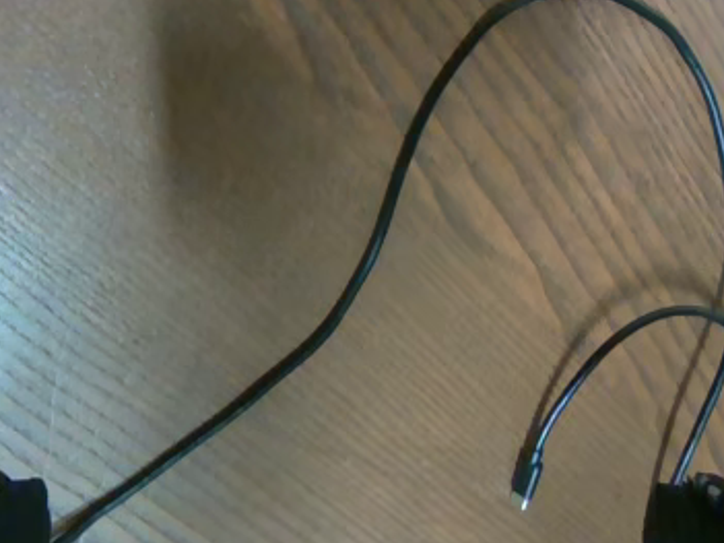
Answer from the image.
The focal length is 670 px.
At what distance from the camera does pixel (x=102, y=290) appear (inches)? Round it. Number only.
9
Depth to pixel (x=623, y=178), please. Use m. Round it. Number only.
0.30
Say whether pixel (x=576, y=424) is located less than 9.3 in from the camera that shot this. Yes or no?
No.
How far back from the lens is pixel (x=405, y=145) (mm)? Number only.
261
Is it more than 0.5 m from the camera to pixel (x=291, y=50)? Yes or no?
No.
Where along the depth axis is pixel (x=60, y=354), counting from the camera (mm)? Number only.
230
